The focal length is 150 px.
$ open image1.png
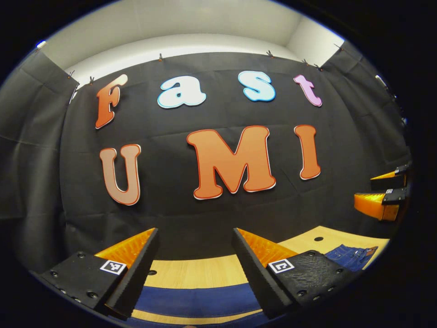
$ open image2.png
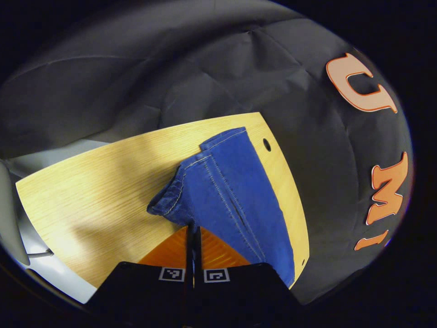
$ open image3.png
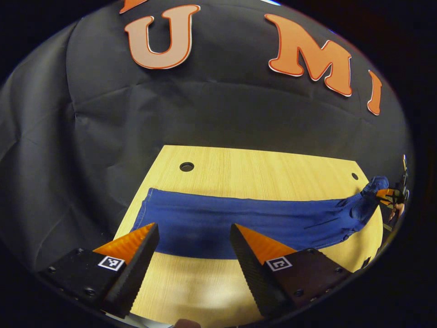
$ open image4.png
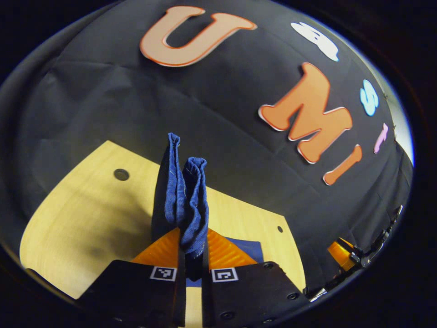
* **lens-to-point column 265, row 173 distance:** 60.5 cm
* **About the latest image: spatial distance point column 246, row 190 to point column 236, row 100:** 48.0 cm
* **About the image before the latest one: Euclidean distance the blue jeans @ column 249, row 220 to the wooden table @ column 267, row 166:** 31.2 cm
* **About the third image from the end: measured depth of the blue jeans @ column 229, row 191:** 29.5 cm
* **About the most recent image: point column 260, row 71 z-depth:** 32.8 cm
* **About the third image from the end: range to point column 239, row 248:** 26.0 cm
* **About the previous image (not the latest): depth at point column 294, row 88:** 38.9 cm
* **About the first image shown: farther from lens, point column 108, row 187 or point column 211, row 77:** Point column 211, row 77
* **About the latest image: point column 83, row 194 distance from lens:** 26.4 cm
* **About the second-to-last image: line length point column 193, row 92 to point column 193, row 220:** 46.7 cm
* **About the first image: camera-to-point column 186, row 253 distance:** 66.0 cm
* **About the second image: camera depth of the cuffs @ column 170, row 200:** 17.9 cm
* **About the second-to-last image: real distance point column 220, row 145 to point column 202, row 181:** 23.7 cm
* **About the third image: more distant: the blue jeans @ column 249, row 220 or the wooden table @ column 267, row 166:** The wooden table
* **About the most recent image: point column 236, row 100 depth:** 39.6 cm
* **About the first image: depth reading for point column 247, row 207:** 67.7 cm
